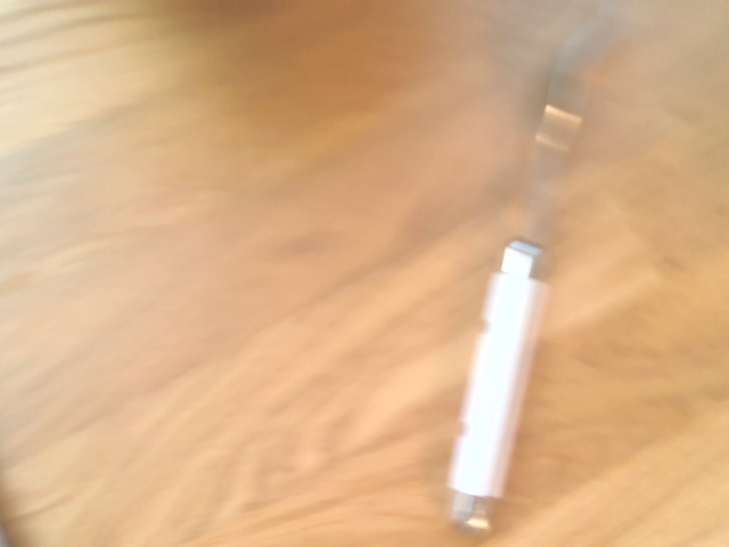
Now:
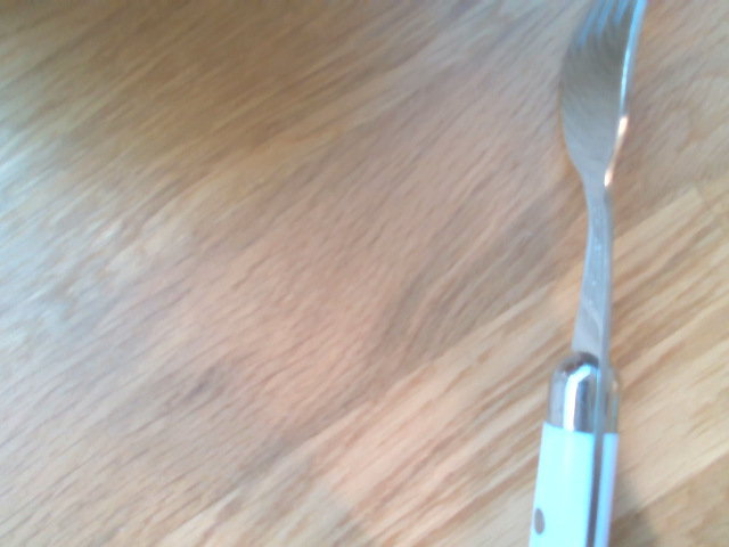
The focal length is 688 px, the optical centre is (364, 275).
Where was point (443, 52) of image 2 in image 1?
[454, 71]
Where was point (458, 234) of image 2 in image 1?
[453, 172]
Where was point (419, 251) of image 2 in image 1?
[430, 179]
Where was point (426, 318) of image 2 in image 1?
[430, 218]
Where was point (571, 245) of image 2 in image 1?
[516, 186]
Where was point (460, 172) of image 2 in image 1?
[458, 138]
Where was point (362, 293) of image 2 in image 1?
[395, 199]
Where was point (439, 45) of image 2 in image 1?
[452, 66]
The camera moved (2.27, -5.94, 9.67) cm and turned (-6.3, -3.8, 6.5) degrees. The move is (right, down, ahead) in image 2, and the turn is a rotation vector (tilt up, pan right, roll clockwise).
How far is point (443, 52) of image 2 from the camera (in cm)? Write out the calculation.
In image 1: (454, 71)
Lens distortion: small
Without the rotation = (454, 71) rotated by (6.3, 3.8, -6.5) degrees = (476, -29)
Parallax in y = -29 - 52 = -81 px
Pixels from centre = -29 - 275 = -304 px
Depth = (focal length * move down - pixels from centre * move ahead) / parallax = (688 * (-5.94) - (-304) * 9.67) / (-81) = (-4086.72 - (-2939.68)) / (-81) = -1147.04 / (-81) = 14.2 cm
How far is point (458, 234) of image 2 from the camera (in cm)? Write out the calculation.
In image 1: (453, 172)
Lens distortion: small
Without the rotation = (453, 172) rotated by (6.3, 3.8, -6.5) degrees = (485, 79)
Parallax in y = 79 - 234 = -155 px
Pixels from centre = 79 - 275 = -196 px
Depth = (focal length * move down - pixels from centre * move ahead) / parallax = (688 * (-5.94) - (-196) * 9.67) / (-155) = (-4086.72 - (-1895.32)) / (-155) = -2191.4 / (-155) = 14.1 cm
